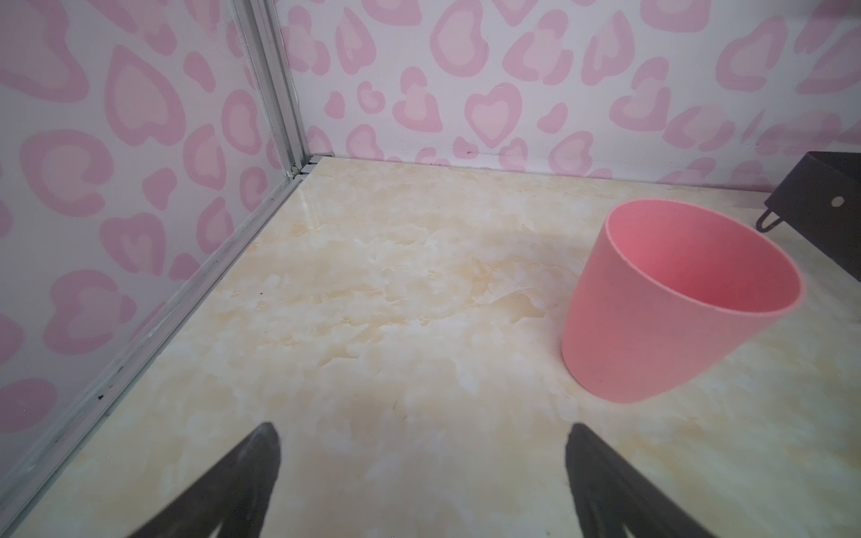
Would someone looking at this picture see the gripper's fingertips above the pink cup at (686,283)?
no

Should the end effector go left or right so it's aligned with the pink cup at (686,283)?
right

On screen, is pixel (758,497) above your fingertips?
no

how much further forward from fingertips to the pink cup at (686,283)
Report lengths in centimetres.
about 9.8cm

